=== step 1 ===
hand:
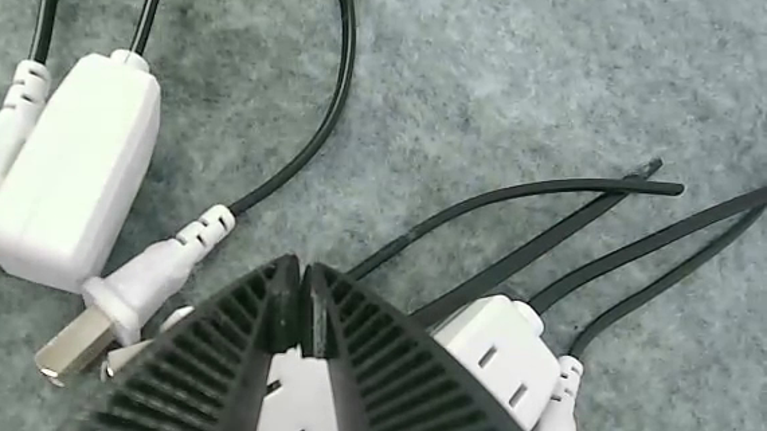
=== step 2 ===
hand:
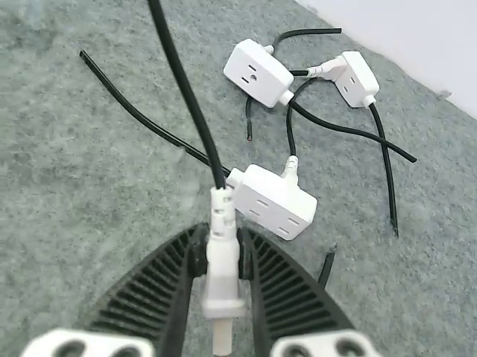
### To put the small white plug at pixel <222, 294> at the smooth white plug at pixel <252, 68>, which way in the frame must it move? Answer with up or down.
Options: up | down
up

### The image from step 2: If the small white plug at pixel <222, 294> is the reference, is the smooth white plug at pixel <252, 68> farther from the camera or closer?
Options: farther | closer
farther

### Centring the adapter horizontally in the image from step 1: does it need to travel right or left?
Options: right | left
right

